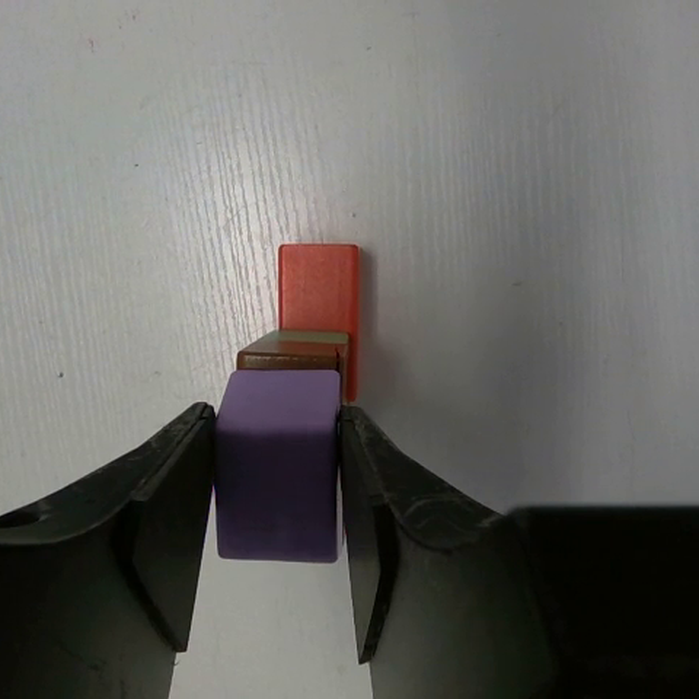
Operator: If the camera fired its flash, would the lilac block at 275,421 catch more of that light than the red bar at 318,275?
Robot: Yes.
Operator: In a depth map from this camera where larger values mean farther, would the red bar at 318,275 have a larger value than the lilac block at 275,421?
Robot: Yes.
Operator: A scan reads the image's pixels row by row starting from the top. Which does it reach first, the red bar at 318,275 or the lilac block at 275,421?
Robot: The red bar.
Operator: If a horizontal line sweeps up the photo from its bottom edge, which would it touch first, the red bar at 318,275 or the lilac block at 275,421?
Robot: The lilac block.
